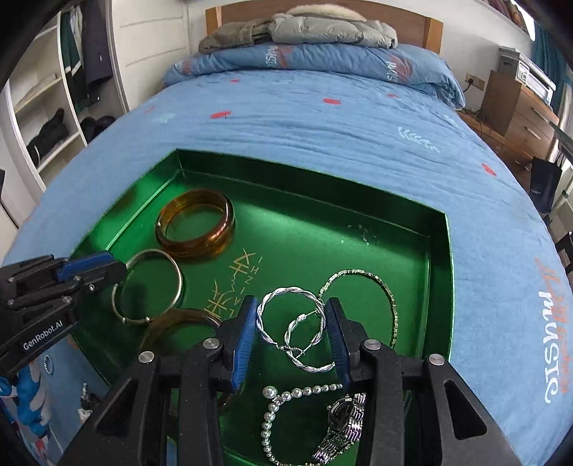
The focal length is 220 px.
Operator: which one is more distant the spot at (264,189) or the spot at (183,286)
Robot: the spot at (264,189)
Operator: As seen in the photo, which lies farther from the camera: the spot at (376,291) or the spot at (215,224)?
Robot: the spot at (215,224)
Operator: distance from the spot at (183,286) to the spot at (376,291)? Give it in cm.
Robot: about 14.4 cm
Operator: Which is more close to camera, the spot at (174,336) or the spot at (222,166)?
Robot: the spot at (174,336)
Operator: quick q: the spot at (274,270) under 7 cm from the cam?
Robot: nope
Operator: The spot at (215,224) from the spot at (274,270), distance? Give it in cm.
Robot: about 7.1 cm
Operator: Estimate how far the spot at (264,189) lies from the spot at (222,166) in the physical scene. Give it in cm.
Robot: about 5.5 cm
